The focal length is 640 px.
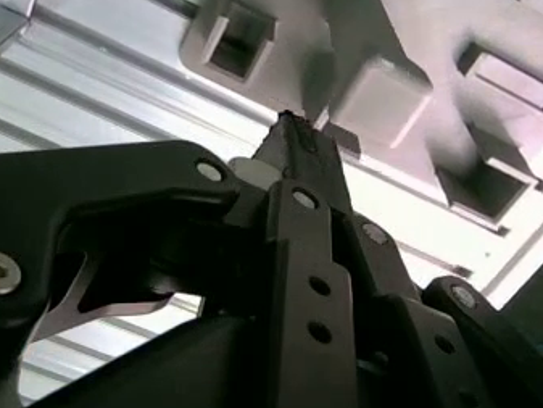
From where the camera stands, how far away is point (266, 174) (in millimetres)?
141

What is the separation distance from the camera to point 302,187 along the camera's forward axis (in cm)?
12.8

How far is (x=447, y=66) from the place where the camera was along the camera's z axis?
35.8 cm

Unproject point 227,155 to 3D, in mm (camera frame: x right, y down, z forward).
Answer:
(-27, -30, 399)

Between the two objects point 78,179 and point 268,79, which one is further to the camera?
point 268,79

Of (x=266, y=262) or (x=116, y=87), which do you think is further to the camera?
(x=116, y=87)

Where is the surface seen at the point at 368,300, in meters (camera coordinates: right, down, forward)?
(0.017, 0.017, 0.112)

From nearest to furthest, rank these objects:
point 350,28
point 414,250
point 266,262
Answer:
point 266,262
point 350,28
point 414,250

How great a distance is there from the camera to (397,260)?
0.419ft

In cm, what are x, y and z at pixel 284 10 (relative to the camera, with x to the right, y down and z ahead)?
(0.7, -10.4, 34.3)

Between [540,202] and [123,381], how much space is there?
393 mm

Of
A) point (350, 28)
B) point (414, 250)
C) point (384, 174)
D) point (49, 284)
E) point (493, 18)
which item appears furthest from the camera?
point (414, 250)

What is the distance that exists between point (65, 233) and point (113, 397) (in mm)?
30

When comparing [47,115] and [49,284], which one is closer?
[49,284]

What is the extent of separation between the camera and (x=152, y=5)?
349mm

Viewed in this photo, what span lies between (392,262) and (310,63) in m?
0.250

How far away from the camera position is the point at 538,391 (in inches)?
4.20

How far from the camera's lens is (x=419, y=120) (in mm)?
377

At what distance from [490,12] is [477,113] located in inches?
2.34

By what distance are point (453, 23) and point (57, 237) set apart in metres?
0.306

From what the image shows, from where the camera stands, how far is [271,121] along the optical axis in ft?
1.270

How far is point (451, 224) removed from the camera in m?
0.426

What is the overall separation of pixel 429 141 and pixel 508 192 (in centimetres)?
5.4
